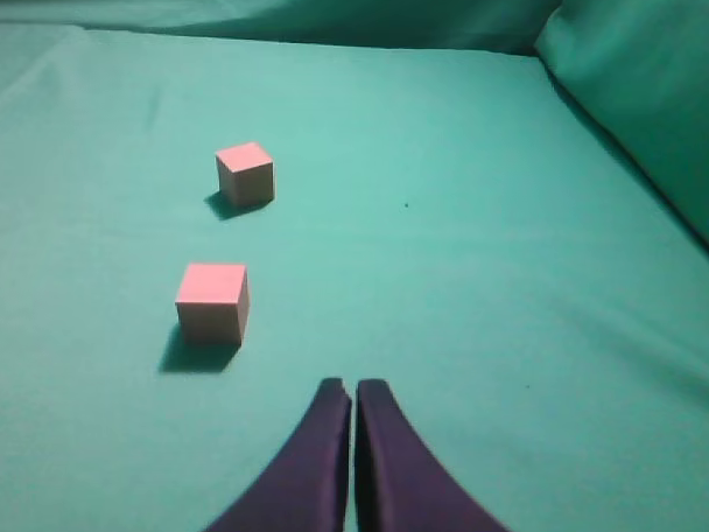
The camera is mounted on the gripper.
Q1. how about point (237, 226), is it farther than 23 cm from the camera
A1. Yes

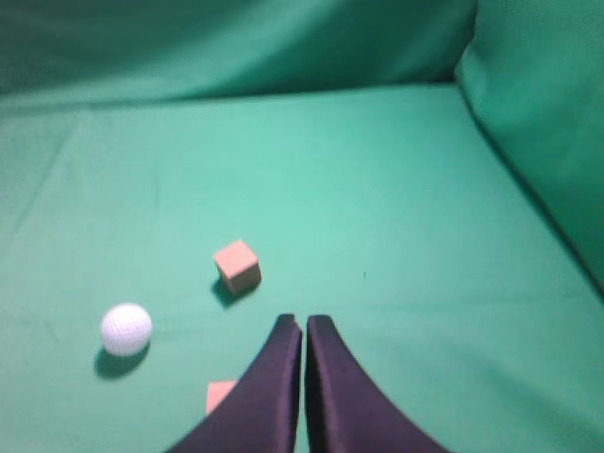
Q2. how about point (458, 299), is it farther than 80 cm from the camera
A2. No

